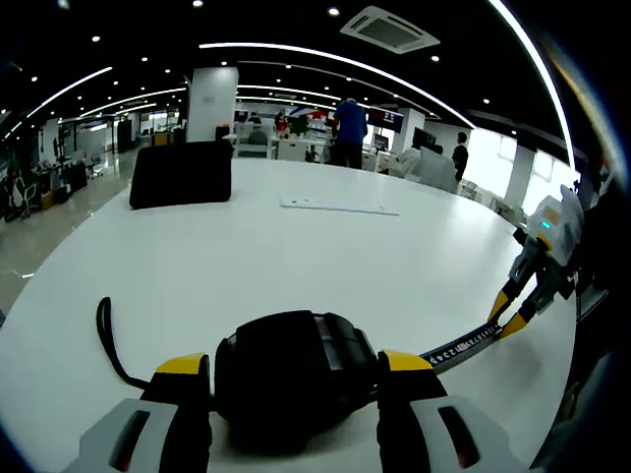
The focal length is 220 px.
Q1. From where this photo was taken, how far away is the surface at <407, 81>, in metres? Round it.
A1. approximately 3.75 metres

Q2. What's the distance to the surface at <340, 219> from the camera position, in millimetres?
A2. approximately 424 millimetres

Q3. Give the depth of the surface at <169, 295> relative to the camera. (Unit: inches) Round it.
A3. approximately 7 inches

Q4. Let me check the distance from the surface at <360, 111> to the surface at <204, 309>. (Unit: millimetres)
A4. approximately 3059 millimetres

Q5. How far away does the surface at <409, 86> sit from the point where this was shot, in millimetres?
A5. approximately 3984 millimetres

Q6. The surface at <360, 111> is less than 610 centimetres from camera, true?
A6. yes

